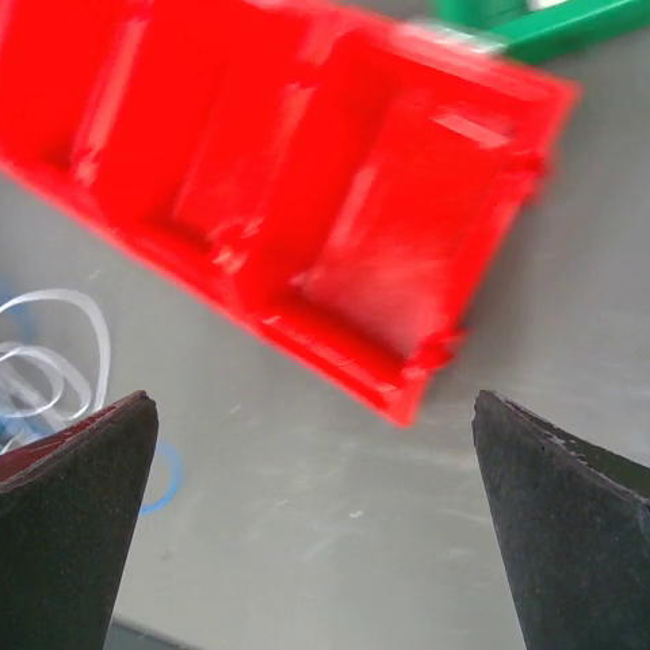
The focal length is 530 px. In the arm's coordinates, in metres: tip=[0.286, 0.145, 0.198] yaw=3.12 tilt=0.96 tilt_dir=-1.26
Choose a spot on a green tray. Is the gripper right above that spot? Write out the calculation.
Green tray: at (539, 34)
Going straight down, the gripper lands at: (416, 376)
Gap right in the picture ≈ 0.055 m
Gap up in the picture ≈ 0.153 m
Picture right, in the arm's axes = (cos(yaw), sin(yaw)) = (cos(3.12), sin(3.12)) = (-1.000, 0.022)
Picture up, in the arm's axes = (-sin(yaw), cos(yaw)) = (-0.022, -1.000)
Move = gap right × picture right + gap up × picture up = 0.055 × (-1.000, 0.022) + 0.153 × (-0.022, -1.000) = (-0.058, -0.152) m
New position = tip + move = (0.286, 0.145) + (-0.058, -0.152) = (0.228, -0.007) m
Length of the move = √((-0.058)² + (-0.152)²) = 0.163 m
Lined up (within 0.02 m)? 0.163 ≥ 0.02, so no
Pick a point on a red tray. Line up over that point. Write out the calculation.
Red tray: at (325, 168)
Going straight down, the gripper lands at: (416, 376)
Gap right in the picture ≈ -0.060 m
Gap up in the picture ≈ 0.114 m
Picture right, in the arm's axes = (cos(yaw), sin(yaw)) = (cos(3.12), sin(3.12)) = (-1.000, 0.022)
Picture up, in the arm's axes = (-sin(yaw), cos(yaw)) = (-0.022, -1.000)
Move = gap right × picture right + gap up × picture up = -0.060 × (-1.000, 0.022) + 0.114 × (-0.022, -1.000) = (0.057, -0.115) m
New position = tip + move = (0.286, 0.145) + (0.057, -0.115) = (0.343, 0.030) m
Length of the move = √(0.057² + (-0.115)²) = 0.128 m
Lined up before the move (within 0.02 m)? 0.128 ≥ 0.02, so no
